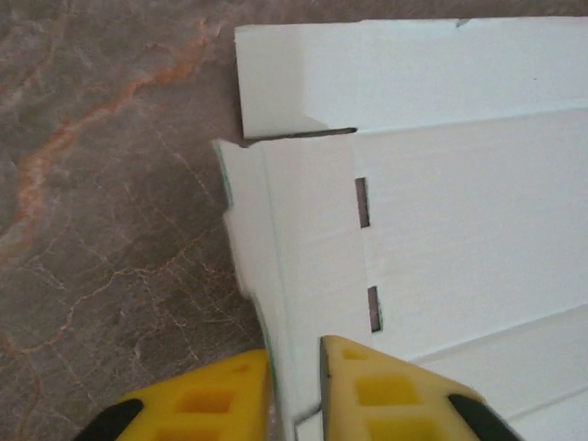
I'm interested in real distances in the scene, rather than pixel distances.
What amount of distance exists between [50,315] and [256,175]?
8.3cm

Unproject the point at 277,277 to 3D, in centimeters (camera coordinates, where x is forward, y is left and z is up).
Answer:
(13.7, 0.5, -2.1)

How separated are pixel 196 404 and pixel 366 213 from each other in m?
0.099

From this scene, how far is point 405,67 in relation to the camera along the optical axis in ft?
0.476

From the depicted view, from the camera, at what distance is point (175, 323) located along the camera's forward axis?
0.423ft

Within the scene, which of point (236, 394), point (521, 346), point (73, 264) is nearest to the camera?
point (236, 394)

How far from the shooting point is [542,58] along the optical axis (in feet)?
0.540

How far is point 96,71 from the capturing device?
11.5 centimetres

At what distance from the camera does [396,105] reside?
14.6cm

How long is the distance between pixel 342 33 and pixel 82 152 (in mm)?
102

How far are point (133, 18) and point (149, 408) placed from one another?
0.116 m

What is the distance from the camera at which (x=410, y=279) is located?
0.507ft

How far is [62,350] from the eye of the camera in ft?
0.391

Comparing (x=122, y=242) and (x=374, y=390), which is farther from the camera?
(x=122, y=242)

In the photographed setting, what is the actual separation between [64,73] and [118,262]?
63 millimetres

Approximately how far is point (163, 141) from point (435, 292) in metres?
0.128

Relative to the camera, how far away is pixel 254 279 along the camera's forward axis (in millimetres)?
136

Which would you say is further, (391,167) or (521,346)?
(521,346)

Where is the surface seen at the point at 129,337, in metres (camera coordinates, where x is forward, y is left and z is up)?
(0.125, 0.056, -0.040)

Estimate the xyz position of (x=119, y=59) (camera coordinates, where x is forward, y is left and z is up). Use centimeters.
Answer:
(11.7, 5.5, 5.3)

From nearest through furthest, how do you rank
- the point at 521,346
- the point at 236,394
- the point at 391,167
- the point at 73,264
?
1. the point at 236,394
2. the point at 73,264
3. the point at 391,167
4. the point at 521,346

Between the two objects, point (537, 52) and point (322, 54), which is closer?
point (322, 54)

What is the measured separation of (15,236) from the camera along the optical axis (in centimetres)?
11.3
